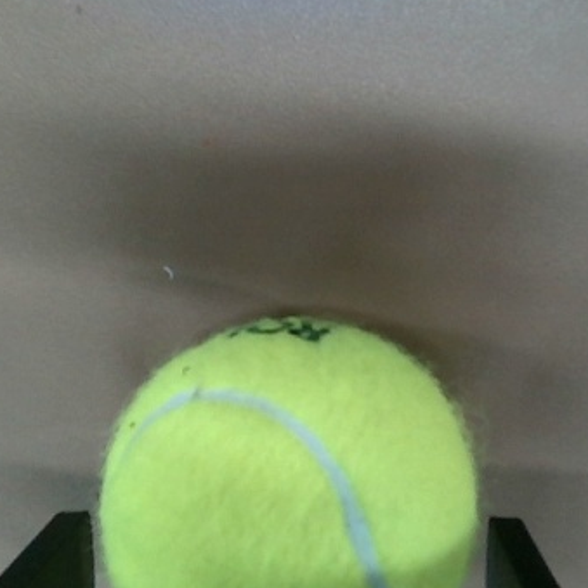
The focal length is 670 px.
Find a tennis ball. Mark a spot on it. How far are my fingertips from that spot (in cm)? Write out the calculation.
Where the fingertips would meet: at (296, 533), depth ≈ 16.4 cm
Tennis ball: at (288, 516), depth ≈ 10.5 cm
Ahead = object depth - fingertip depth = 10.5 - 16.4 = -5.9 cm
Right of the fingertips ≈ 0.3 cm
Down from the fingertips ≈ -2.4 cm
Total distance = √(ahead² + right² + down²) = √((-5.9)² + 0.3² + (-2.4)²) = 6.4 cm
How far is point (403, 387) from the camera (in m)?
0.118
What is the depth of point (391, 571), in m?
0.108
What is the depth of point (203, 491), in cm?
10.7
